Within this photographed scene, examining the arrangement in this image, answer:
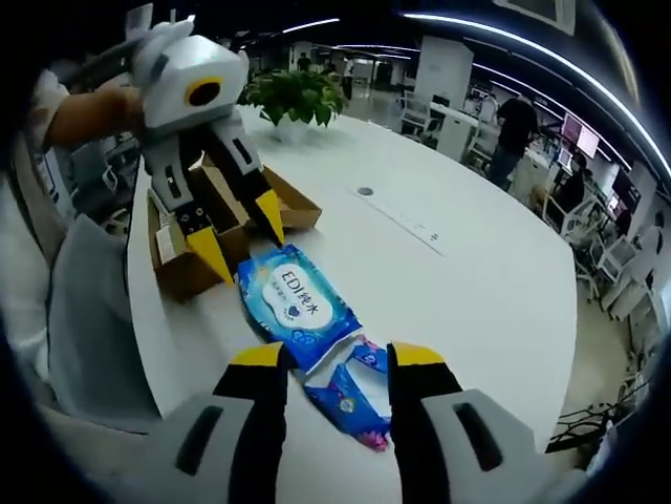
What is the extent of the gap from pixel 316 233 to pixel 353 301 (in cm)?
16.3

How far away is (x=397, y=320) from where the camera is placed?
1.023 ft

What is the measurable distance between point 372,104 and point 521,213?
511.8cm

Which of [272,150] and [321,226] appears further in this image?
[272,150]

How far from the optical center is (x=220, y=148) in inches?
5.87

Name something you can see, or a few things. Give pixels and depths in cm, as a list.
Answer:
- plant (299, 101): 62.5 cm
- white table (472, 263): 40.7 cm
- brown shoe box (189, 257): 26.1 cm
- smaller crumpled blue packet (351, 397): 18.8 cm
- blue wet wipes pack (295, 306): 28.0 cm

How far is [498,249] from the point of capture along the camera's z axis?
44.7 cm

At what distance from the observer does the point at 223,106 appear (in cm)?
12.7

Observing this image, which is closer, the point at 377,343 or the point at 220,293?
the point at 377,343

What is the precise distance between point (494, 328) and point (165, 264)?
0.54m

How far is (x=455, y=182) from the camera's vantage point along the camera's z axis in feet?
2.21

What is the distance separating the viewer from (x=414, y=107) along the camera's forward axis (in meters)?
2.67

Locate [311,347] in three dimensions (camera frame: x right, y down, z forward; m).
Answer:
(-0.029, 0.118, 0.245)

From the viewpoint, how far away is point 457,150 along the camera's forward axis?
8.026 feet

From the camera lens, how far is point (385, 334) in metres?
0.30

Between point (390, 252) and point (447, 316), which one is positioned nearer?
point (447, 316)

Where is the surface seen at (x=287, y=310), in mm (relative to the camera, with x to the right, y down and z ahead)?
(-63, 81, 275)

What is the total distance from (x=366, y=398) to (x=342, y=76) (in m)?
6.78
